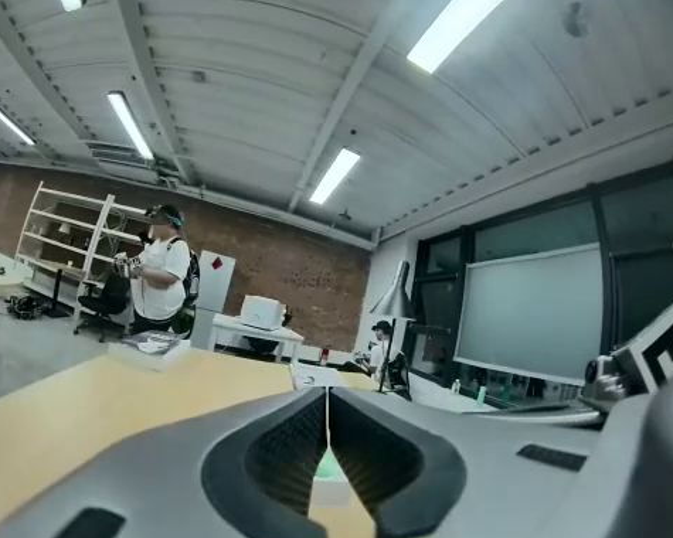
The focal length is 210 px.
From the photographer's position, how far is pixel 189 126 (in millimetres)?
2191

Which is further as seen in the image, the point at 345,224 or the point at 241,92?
the point at 345,224

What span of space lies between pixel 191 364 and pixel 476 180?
3152 millimetres

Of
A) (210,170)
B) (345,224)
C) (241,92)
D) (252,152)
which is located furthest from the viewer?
(345,224)

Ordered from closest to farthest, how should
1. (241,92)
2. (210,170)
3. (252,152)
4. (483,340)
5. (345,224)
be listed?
(241,92) → (483,340) → (252,152) → (210,170) → (345,224)

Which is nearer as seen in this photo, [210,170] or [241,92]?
[241,92]

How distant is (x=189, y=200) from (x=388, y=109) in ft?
11.844

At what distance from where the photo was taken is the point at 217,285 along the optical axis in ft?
9.489

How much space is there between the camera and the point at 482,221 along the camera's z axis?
2.659m

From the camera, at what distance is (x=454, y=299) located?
2703 millimetres

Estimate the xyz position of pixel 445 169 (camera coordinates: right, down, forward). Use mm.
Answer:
(1307, -1205, 2324)

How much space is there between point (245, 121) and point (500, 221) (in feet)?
11.046

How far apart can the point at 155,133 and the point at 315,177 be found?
2.515 metres

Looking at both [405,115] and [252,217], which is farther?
[252,217]

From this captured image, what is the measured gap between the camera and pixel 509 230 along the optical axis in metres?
2.330

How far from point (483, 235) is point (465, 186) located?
74.1 cm

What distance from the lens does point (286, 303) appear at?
3.868 meters

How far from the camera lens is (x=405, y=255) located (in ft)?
11.690

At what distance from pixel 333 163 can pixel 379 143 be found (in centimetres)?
57.7

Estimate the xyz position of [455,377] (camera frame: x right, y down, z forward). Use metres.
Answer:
(1.581, 1.405, 2.435)

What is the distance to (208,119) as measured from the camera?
2082 mm

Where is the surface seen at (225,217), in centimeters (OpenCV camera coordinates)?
(-202.1, -97.4, 362.8)

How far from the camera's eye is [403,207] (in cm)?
338.3
